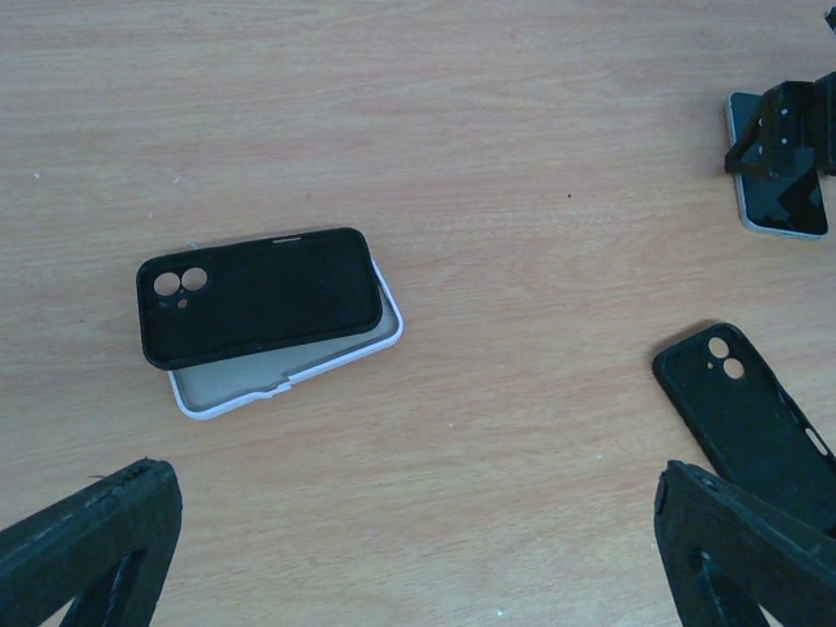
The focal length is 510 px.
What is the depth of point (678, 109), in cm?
46.6
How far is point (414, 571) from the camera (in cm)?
29.9
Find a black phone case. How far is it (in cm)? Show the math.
Location: (277, 293)
Endpoints: (139, 318), (374, 272)
Span in pixels = √((374 - 139)² + (318 - 272)²) = 239 px
Actual span ≈ 15.2 cm
Depth = focal length × actual span / span in pixels = 510 × 15.2 / 239 = 32.4 cm
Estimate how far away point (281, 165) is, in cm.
40.3
